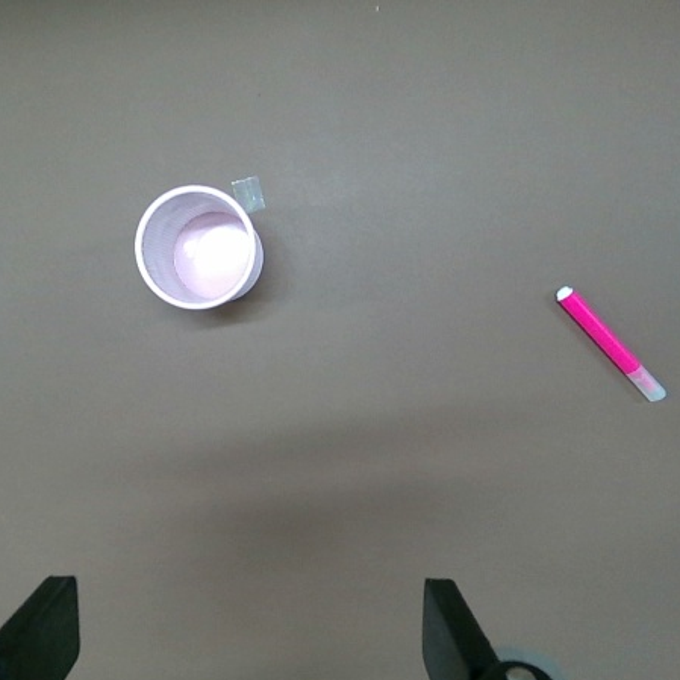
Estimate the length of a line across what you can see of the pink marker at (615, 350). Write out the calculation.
Real size ≈ 13.8 cm
Edge pixels: (560, 289), (660, 400)
Size in the image = sqrt((660 - 560)^2 + (400 - 289)^2) = 149 px
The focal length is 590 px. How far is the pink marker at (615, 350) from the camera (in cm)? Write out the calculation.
Distance from the camera = focal length * real size / size in the image = 590 * 13.8 / 149 = 54.6 cm
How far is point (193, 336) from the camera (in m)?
0.54
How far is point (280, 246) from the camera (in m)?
0.52
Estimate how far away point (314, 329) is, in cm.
52.9
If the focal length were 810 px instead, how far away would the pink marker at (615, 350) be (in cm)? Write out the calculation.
Distance from the camera = focal length * real size / size in the image = 810 * 13.8 / 149 = 75.0 cm
